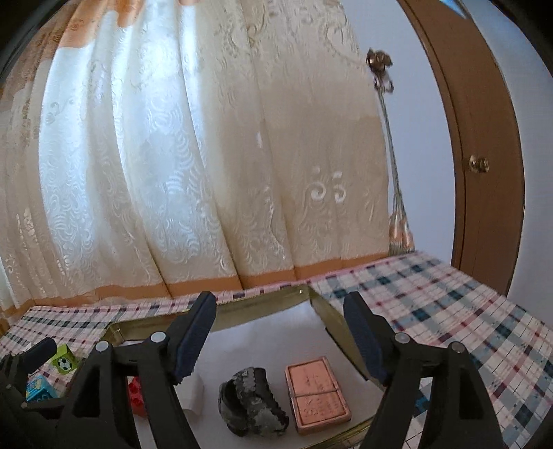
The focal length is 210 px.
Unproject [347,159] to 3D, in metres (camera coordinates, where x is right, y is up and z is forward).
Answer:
(0.115, 0.131, 0.326)

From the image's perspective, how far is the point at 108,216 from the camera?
0.295 m

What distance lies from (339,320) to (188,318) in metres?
0.168

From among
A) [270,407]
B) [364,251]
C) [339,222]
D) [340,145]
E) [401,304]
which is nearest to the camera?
[270,407]

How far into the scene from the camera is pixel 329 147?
0.315 metres

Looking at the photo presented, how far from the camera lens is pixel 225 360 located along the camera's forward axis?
0.687ft

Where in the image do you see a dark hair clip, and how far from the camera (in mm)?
(252,397), 133 mm

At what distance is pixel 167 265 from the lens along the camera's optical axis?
354 mm

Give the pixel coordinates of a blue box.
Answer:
[40, 387]

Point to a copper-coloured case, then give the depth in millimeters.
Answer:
[316,394], 139 millimeters

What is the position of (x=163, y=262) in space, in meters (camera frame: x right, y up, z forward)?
(-0.214, -0.045, 0.352)

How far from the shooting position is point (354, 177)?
33.9 centimetres

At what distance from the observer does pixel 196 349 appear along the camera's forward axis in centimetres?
7.4

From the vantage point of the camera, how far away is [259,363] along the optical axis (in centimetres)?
20.3

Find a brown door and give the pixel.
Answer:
(484,173)

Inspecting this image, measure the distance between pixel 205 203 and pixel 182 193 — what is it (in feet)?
0.137

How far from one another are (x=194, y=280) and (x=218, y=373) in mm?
212

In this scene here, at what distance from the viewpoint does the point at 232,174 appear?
32.5 centimetres

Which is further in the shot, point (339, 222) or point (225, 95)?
point (339, 222)

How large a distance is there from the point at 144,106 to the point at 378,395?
490 millimetres

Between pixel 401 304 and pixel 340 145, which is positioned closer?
pixel 401 304
